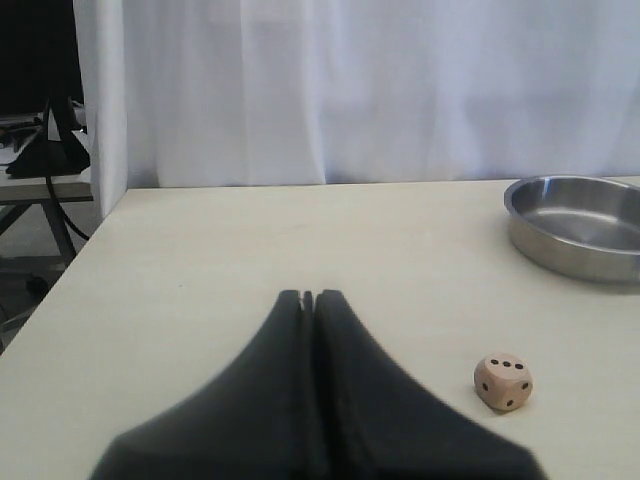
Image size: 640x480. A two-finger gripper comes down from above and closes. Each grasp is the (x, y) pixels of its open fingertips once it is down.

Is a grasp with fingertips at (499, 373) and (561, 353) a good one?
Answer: No

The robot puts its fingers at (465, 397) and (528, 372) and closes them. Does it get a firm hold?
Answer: Yes

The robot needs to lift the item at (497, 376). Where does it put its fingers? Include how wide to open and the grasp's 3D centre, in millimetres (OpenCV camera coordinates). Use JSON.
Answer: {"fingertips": [[455, 384], [536, 378]], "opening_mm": 60, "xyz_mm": [129, 119, 360]}

